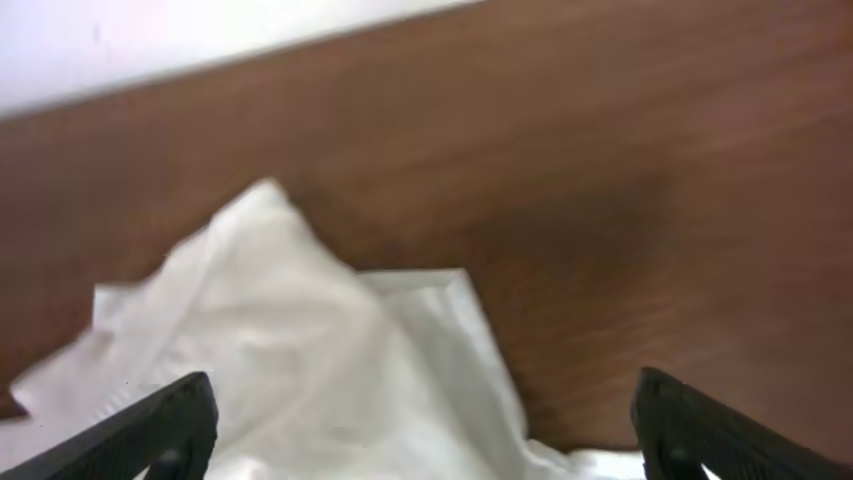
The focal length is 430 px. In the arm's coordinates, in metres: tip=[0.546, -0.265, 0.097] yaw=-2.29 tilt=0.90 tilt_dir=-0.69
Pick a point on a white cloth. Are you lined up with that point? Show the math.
White cloth: at (351, 362)
Going straight down, the gripper lands at: (432, 414)
Gap right in the image ≈ -0.032 m
Gap up in the image ≈ 0.018 m
Image right, in the arm's axes = (cos(yaw), sin(yaw)) = (cos(-2.29), sin(-2.29)) = (-0.659, -0.752)
Image up, in the arm's axes = (-sin(yaw), cos(yaw)) = (0.752, -0.659)
Move = gap right × image right + gap up × image up = -0.032 × (-0.659, -0.752) + 0.018 × (0.752, -0.659) = (0.035, 0.012) m
Goal = tip + move = (0.546, -0.265) + (0.035, 0.012) = (0.581, -0.253) m
Distance to move = √(0.035² + 0.012²) = 0.037 m
Lined up (within 0.02 m)? 0.037 ≥ 0.02, so no
